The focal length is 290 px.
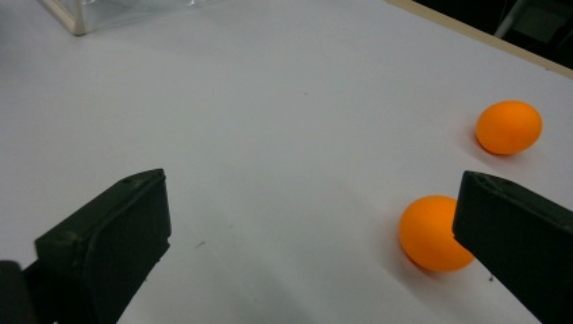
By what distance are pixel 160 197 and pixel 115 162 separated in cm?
13.4

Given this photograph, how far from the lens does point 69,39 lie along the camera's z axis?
0.270m

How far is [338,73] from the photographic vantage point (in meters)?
0.276

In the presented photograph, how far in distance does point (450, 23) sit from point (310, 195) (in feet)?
1.244

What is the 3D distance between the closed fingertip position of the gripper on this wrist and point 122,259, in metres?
0.068

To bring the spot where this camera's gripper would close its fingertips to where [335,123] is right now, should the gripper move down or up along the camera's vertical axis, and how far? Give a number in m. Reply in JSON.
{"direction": "up", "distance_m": 0.037}

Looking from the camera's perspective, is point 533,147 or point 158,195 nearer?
point 158,195

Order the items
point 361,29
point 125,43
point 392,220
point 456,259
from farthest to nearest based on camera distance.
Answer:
point 361,29
point 125,43
point 392,220
point 456,259

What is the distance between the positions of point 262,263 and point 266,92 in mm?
146

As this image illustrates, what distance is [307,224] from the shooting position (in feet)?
0.572

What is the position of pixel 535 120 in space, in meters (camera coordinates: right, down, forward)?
(0.173, -0.028, 0.202)

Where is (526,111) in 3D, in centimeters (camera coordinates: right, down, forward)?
(16.9, -3.5, 20.4)

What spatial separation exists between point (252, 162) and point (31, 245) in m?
0.127

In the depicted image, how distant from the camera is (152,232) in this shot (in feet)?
0.247

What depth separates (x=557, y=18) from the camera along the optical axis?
1304 millimetres

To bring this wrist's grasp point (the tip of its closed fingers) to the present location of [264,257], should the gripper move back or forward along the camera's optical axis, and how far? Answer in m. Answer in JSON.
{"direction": "forward", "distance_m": 0.047}

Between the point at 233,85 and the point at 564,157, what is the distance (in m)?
0.273

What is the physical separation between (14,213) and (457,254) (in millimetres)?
235

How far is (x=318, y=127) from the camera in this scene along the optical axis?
228mm

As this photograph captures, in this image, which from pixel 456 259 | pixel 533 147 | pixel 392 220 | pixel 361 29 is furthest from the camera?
pixel 361 29

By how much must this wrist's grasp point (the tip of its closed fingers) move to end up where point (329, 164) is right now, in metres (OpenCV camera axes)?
(0.021, -0.005, 0.093)

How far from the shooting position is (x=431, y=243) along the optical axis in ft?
0.474

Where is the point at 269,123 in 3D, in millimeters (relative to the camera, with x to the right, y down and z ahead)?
(-12, -29, 226)

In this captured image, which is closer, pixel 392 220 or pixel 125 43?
pixel 392 220

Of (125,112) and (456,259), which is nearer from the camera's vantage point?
(456,259)

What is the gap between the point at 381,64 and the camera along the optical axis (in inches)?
11.58

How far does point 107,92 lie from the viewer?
0.230 metres
